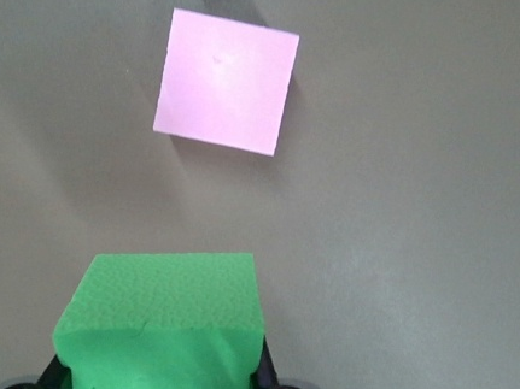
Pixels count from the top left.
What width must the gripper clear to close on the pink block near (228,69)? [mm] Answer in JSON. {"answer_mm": 61}
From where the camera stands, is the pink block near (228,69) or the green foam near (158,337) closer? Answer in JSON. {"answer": "green foam"}
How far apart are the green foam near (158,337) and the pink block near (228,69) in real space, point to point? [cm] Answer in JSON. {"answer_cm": 14.7}
